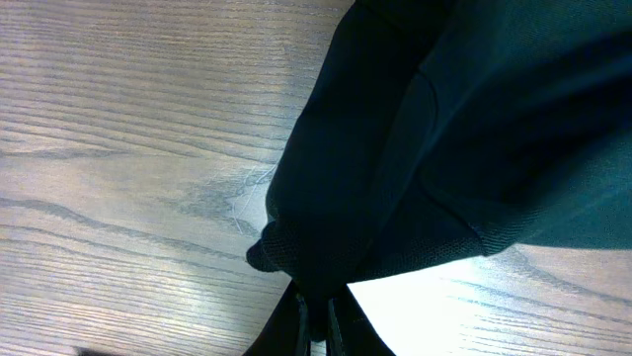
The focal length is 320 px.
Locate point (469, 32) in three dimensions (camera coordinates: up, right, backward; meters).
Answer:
(0.083, 0.086, -0.182)

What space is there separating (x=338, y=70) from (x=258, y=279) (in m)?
0.17

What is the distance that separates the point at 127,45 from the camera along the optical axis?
0.22 metres

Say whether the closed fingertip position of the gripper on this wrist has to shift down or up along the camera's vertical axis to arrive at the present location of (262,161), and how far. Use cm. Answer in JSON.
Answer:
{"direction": "up", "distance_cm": 4.5}

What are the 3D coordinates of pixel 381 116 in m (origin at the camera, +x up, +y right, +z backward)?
(0.039, 0.040, -0.202)

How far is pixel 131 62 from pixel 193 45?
4.8 centimetres

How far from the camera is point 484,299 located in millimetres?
229

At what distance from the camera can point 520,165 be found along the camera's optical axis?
198mm

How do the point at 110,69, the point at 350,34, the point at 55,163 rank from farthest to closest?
the point at 55,163, the point at 110,69, the point at 350,34

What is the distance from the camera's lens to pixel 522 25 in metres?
0.17

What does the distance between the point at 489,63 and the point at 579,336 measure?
20.3cm

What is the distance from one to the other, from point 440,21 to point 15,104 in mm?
311

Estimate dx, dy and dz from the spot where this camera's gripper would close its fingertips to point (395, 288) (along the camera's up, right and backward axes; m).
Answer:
(-0.048, 0.058, -0.142)

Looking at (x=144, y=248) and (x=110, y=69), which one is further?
(x=144, y=248)

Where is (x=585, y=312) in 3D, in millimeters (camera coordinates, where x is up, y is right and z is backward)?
(-93, 185, -220)

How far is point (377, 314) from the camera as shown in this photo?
0.25 meters

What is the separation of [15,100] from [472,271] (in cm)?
36.3

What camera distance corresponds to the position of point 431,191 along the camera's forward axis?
210 mm

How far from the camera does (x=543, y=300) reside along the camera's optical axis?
8.76 inches

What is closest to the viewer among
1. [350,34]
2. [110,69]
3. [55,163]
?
[350,34]

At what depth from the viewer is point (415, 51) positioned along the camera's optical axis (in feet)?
0.63

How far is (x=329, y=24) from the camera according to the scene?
194 millimetres

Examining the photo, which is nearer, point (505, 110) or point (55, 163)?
point (505, 110)

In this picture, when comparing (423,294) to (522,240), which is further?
(423,294)

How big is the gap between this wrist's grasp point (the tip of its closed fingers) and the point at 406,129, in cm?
13.7

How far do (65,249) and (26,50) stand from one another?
16.1 cm

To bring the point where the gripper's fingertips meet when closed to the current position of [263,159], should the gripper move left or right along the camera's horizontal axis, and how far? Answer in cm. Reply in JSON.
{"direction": "left", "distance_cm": 3.8}
